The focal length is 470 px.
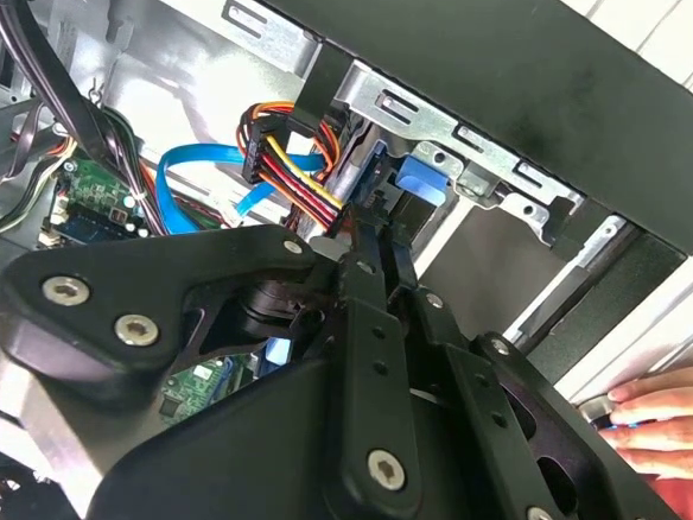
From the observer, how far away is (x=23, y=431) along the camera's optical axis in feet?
0.24

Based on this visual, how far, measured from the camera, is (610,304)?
15.9cm

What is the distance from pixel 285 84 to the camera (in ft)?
0.96

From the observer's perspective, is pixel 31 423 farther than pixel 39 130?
No

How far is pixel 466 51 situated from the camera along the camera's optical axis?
4.84 inches

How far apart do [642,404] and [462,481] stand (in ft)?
1.24

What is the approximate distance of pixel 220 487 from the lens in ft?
0.20

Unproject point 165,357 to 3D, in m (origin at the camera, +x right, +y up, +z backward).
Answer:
(-0.027, -0.015, -0.070)

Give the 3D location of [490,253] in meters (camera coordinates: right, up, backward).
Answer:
(0.077, 0.003, -0.252)

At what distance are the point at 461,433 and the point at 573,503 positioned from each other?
2.9cm

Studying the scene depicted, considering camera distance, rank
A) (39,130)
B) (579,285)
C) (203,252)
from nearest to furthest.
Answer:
1. (203,252)
2. (579,285)
3. (39,130)

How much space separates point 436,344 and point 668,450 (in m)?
0.36

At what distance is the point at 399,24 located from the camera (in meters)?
0.12

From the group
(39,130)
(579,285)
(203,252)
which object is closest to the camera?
(203,252)

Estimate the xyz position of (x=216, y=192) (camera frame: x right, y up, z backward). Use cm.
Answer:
(-7.5, 3.9, -27.0)

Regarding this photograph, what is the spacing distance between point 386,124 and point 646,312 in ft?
1.11

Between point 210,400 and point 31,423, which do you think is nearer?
point 31,423

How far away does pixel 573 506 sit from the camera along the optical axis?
91mm

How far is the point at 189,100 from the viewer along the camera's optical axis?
30.0cm

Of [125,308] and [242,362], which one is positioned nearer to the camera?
[125,308]

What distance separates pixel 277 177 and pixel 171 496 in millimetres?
119

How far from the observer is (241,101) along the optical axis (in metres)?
0.30

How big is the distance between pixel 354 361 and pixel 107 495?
4.3cm
